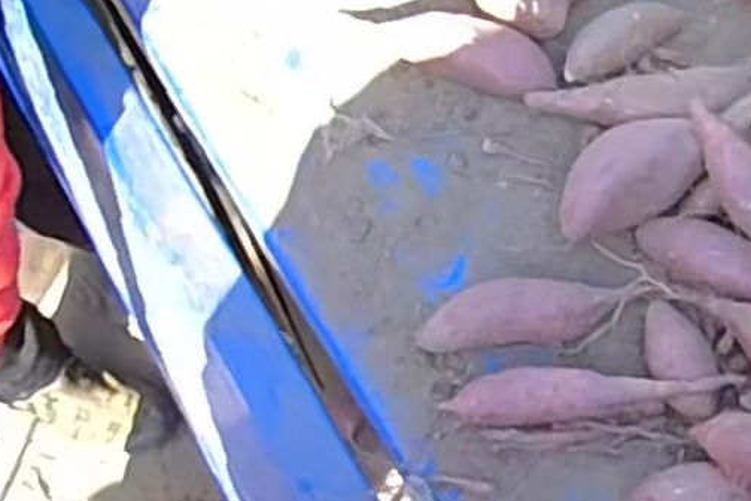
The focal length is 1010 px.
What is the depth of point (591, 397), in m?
0.558
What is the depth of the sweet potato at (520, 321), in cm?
59.4
